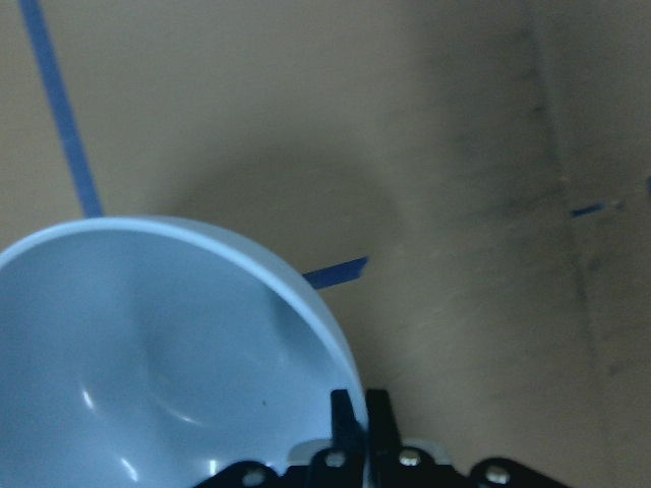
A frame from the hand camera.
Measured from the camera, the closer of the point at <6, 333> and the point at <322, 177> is the point at <6, 333>.
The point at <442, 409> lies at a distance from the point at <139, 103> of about 21.5 centimetres.
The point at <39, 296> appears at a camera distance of 14.5 centimetres.
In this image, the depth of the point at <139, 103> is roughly 22.3 centimetres.
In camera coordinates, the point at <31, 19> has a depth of 21.7 centimetres.
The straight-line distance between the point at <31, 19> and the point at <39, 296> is 14.8 centimetres.
